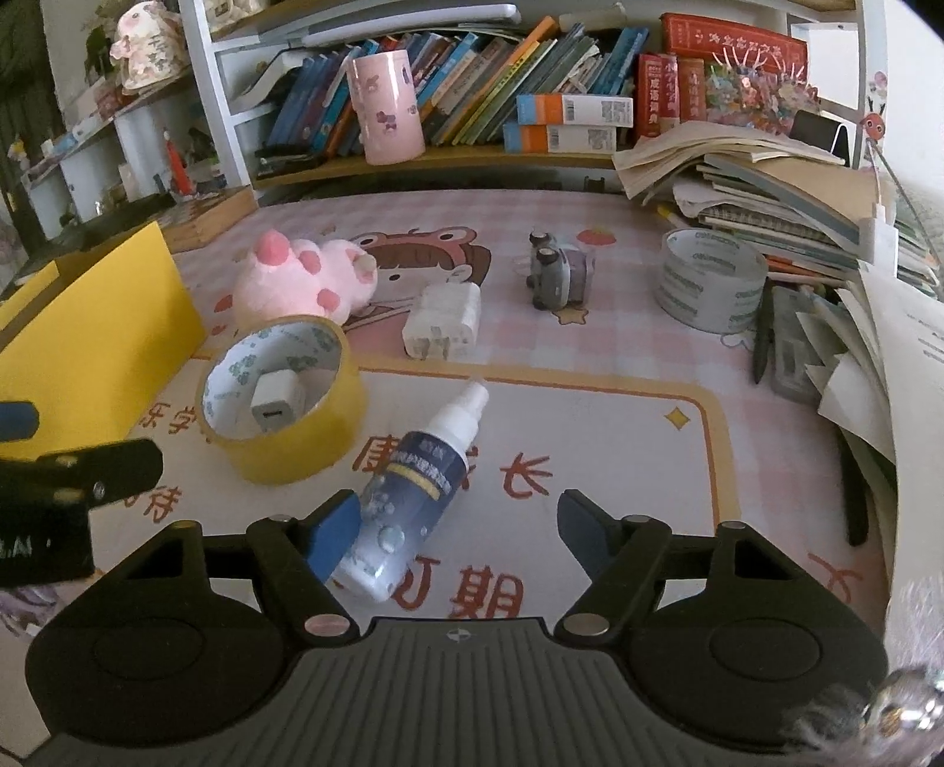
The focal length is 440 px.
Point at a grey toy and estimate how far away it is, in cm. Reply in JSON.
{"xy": [555, 278], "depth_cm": 28.1}
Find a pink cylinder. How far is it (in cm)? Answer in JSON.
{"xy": [390, 107], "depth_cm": 49.0}
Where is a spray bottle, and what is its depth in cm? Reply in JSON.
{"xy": [407, 478], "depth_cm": 17.5}
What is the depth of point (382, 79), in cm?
46.3
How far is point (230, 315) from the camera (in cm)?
37.1
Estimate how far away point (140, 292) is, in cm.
26.8
